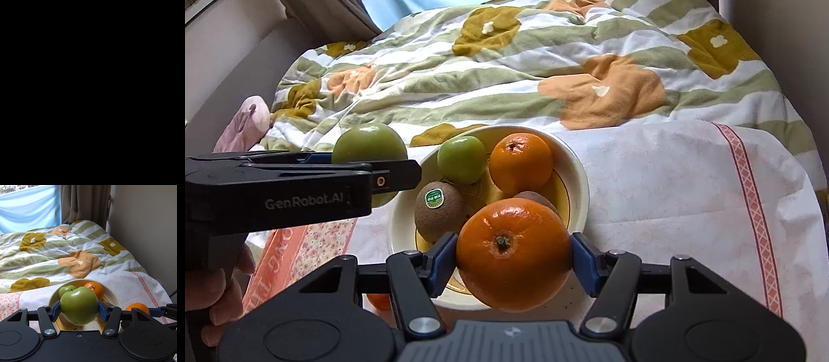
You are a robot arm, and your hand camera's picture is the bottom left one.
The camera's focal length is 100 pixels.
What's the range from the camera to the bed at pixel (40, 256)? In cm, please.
approximately 67.5 centimeters
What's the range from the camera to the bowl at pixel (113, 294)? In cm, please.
approximately 28.8 centimeters
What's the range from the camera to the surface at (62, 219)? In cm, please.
approximately 112.7 centimeters
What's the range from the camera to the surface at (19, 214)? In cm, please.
approximately 92.6 centimeters
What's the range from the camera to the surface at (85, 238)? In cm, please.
approximately 82.8 centimeters
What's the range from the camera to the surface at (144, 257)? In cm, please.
approximately 89.3 centimeters
